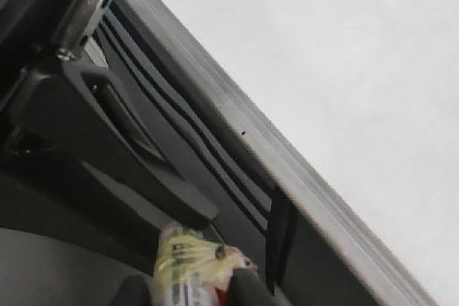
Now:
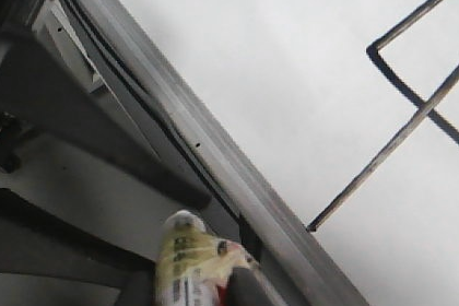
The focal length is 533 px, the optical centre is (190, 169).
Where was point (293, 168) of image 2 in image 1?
[331, 149]
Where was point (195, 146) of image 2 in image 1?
[240, 134]
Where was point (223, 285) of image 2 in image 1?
on the gripper
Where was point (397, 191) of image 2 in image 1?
[427, 163]
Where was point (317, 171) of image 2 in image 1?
[354, 149]
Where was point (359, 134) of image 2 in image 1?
[392, 115]
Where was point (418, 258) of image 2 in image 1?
[446, 222]
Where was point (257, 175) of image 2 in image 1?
[298, 157]
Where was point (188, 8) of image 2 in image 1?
[237, 14]
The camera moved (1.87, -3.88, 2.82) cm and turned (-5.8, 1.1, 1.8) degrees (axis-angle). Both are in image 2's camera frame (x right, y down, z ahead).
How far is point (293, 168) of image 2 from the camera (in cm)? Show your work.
In image 1: (331, 149)
Lens distortion: small
Without the rotation = (331, 149) rotated by (5.8, -1.1, -1.8) degrees = (320, 91)
Parallax in y = 91 - 168 = -77 px
Pixels from centre = 91 - 169 = -78 px
Depth = (focal length * move down - pixels from centre * move ahead) / parallax = (533 * (-3.88) - (-78) * 2.82) / (-77) = (-2068.04 - (-219.96)) / (-77) = -1848.08 / (-77) = 24.0 cm
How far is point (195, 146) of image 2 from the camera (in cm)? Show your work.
In image 1: (240, 134)
Lens distortion: small
Without the rotation = (240, 134) rotated by (5.8, -1.1, -1.8) degrees = (228, 78)
Parallax in y = 78 - 146 = -68 px
Pixels from centre = 78 - 169 = -91 px
Depth = (focal length * move down - pixels from centre * move ahead) / parallax = (533 * (-3.88) - (-91) * 2.82) / (-68) = (-2068.04 - (-256.62)) / (-68) = -1811.42 / (-68) = 26.6 cm
